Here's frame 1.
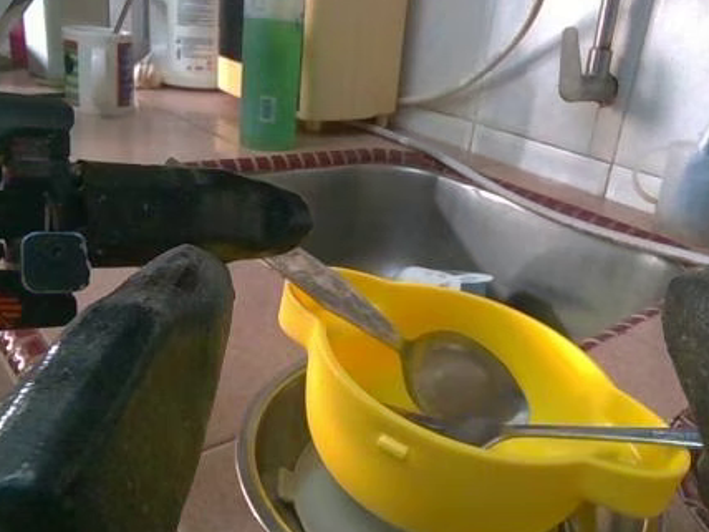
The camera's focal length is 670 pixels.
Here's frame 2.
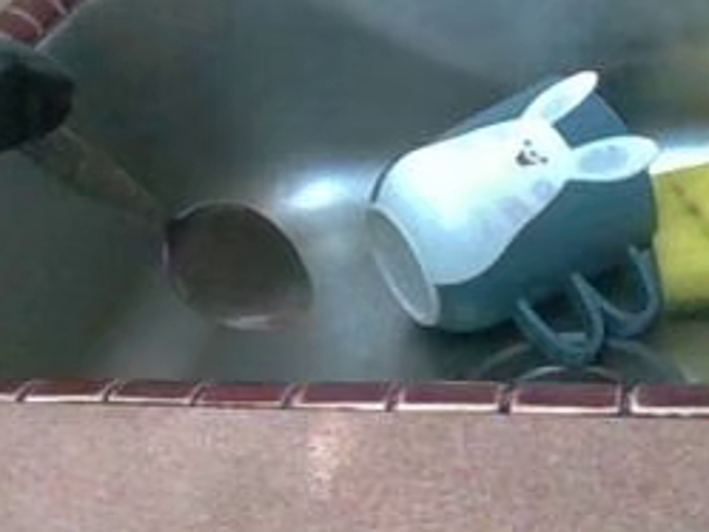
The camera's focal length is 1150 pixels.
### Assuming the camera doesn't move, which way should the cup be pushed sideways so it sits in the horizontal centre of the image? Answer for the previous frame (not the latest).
right

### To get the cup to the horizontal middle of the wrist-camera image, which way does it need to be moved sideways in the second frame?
left

